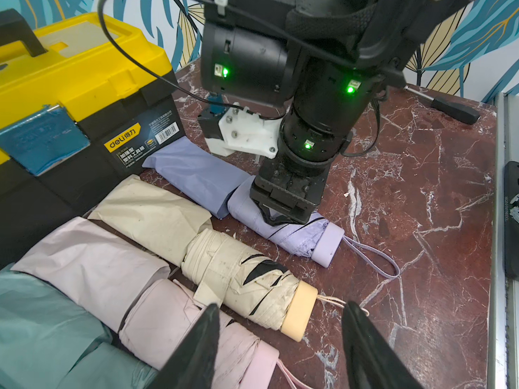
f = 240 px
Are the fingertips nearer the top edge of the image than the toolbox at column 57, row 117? no
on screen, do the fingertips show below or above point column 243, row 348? above
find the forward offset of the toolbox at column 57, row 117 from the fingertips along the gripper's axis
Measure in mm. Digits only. 204
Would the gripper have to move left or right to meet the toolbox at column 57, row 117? left
